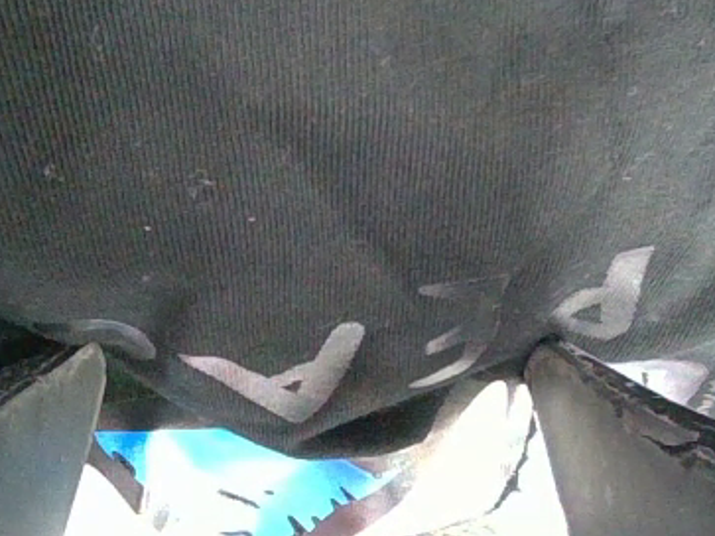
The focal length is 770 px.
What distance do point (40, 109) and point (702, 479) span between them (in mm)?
98

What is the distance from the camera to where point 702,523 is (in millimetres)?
88

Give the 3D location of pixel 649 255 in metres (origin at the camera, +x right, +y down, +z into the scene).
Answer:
(0.053, -0.002, 0.143)

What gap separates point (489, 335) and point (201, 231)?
0.06 m

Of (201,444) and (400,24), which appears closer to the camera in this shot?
(400,24)

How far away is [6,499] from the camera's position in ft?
0.35

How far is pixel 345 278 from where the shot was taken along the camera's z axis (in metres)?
0.13

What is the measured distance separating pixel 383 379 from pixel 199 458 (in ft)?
0.18

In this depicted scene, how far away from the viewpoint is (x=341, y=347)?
139 millimetres

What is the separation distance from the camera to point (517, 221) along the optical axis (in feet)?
0.43

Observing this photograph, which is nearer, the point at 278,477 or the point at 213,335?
the point at 213,335

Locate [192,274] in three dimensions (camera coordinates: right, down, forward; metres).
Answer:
(-0.027, 0.001, 0.126)

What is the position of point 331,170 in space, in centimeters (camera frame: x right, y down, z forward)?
(-0.4, -1.5, 12.1)

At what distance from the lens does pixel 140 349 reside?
0.14 meters

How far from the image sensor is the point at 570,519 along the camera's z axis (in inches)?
5.18

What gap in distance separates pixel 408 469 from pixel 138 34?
11.9cm

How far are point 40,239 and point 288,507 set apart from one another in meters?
0.10

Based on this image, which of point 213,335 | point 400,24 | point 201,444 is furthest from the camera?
point 201,444

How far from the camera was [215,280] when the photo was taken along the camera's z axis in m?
0.13

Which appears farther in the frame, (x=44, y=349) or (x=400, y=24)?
(x=44, y=349)

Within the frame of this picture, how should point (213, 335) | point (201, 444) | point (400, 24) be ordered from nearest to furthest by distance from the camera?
point (400, 24) → point (213, 335) → point (201, 444)

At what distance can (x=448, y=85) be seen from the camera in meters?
0.12

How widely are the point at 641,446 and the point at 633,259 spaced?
0.05 meters
